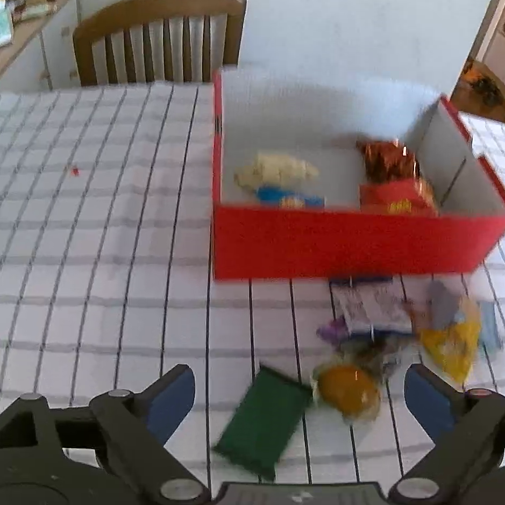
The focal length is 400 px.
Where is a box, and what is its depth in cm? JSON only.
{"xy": [353, 244], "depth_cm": 34.2}
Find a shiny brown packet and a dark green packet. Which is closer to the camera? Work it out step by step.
Shiny brown packet: pixel (388, 159), depth ≈ 44.5 cm
Dark green packet: pixel (263, 423), depth ≈ 29.4 cm
Compare the depths: 29.4 < 44.5
Closer: dark green packet
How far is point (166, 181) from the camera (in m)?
0.434
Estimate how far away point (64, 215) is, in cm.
38.4
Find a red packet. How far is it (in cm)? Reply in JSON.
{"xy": [399, 197], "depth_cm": 39.1}
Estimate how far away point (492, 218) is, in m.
0.332
